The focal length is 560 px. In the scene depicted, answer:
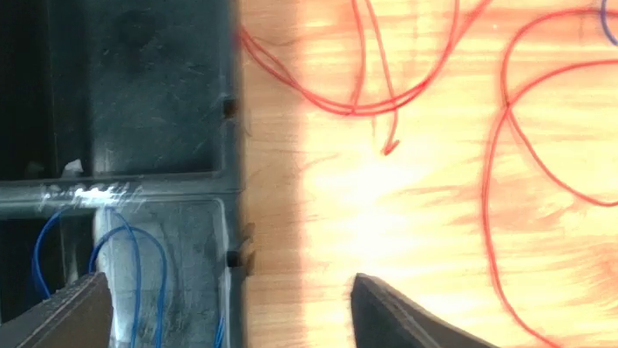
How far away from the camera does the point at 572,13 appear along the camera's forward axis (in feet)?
1.06

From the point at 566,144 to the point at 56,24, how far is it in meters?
0.28

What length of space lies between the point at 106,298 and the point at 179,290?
180 millimetres

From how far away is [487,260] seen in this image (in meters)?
0.32

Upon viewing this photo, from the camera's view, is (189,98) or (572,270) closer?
(189,98)

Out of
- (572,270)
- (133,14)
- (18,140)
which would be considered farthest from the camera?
(572,270)

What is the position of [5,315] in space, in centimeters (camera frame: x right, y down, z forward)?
(-13.8, 6.4, 23.5)

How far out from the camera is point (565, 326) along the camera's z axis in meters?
0.33

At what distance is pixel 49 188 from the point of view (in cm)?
22.4

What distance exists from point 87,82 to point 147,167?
5.7 centimetres

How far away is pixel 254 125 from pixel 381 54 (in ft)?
0.25

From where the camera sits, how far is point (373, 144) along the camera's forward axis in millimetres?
318

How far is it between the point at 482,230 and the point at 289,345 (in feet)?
0.41

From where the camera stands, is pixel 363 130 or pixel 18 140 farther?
pixel 363 130

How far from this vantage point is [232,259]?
236mm

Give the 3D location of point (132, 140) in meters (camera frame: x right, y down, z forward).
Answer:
(-0.098, -0.018, 0.303)

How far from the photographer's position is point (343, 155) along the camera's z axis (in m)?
0.32

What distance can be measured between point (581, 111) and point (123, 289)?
0.27 m

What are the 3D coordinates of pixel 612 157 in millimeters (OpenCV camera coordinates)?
(160, -8, 326)

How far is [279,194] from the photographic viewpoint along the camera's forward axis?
315mm

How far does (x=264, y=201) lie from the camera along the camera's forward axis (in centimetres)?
31.5

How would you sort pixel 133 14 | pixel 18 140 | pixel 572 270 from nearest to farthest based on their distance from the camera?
pixel 18 140, pixel 133 14, pixel 572 270
